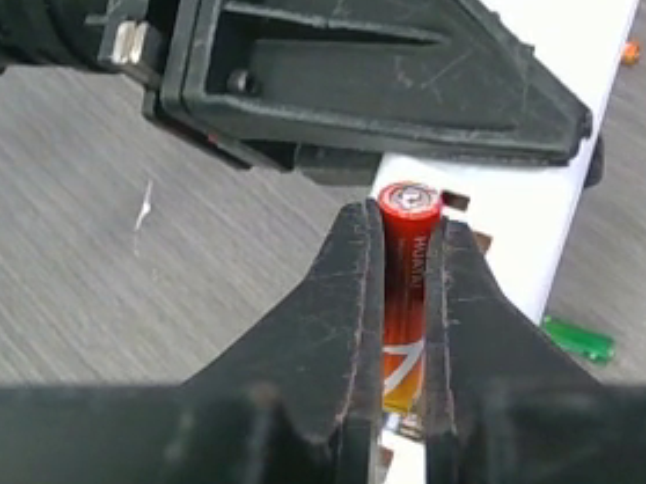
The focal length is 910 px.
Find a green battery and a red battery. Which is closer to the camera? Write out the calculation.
Green battery: at (598, 350), depth ≈ 34.7 cm
Red battery: at (408, 204), depth ≈ 14.1 cm
Depths: 14.1 < 34.7
Answer: red battery
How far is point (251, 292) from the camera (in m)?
0.388
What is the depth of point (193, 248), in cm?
40.3
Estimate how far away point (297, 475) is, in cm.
5.5
